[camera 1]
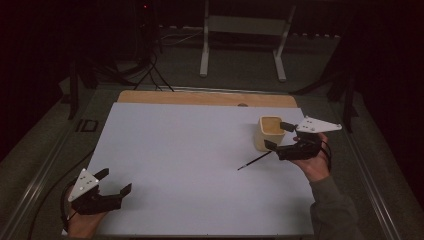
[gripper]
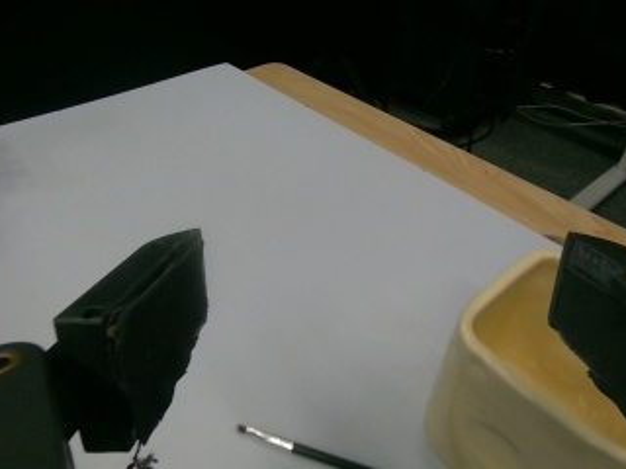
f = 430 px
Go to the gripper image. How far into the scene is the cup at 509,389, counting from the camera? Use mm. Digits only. 158
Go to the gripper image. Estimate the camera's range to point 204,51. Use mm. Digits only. 1077
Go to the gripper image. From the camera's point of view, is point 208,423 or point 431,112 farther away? point 431,112
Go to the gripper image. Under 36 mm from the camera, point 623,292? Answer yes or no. No.
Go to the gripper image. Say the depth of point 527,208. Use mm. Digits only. 436
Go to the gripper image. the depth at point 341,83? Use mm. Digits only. 1690
